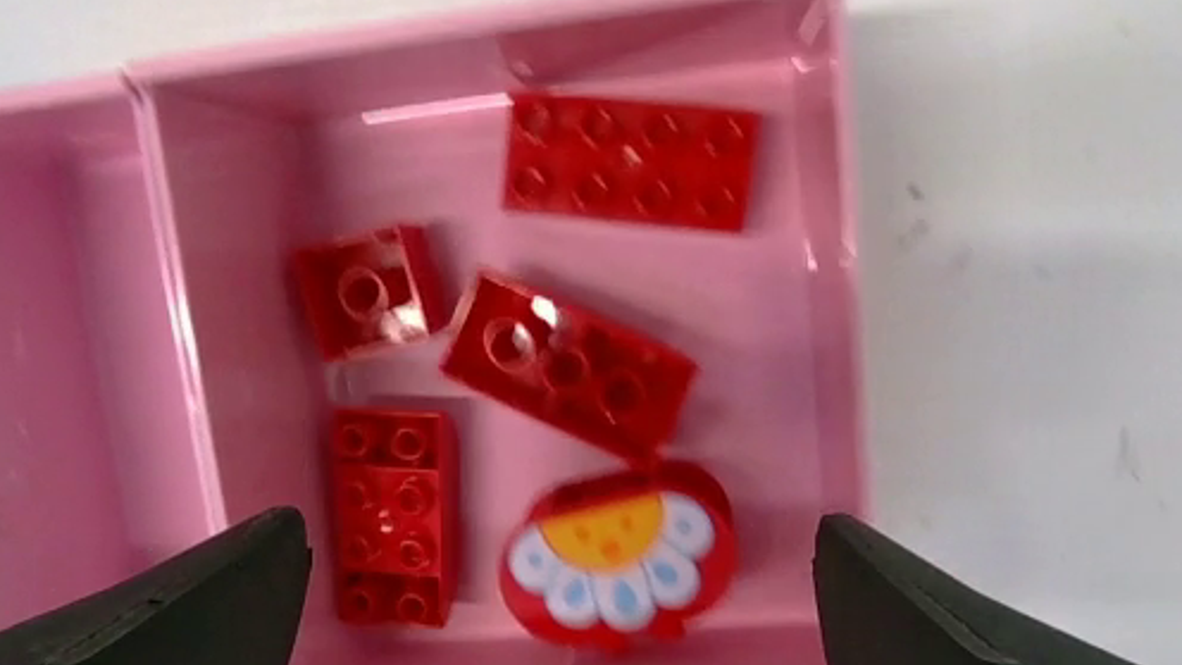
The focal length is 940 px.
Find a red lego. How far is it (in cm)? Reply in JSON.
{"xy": [654, 163], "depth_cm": 23.7}
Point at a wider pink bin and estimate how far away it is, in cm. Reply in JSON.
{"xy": [120, 384], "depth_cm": 28.5}
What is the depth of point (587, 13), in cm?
18.0
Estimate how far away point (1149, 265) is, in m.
0.248
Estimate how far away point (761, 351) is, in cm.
26.1
